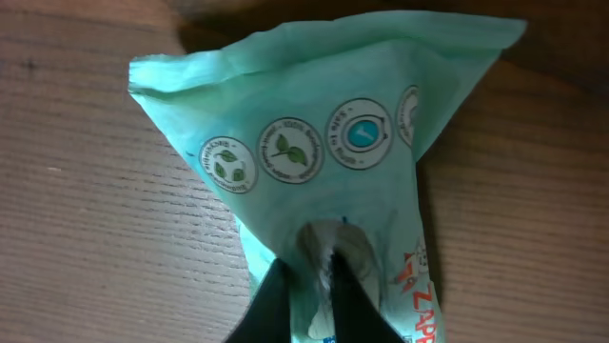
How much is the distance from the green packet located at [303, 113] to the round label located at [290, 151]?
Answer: 1.0 cm
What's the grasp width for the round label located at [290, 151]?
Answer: 1.6 cm
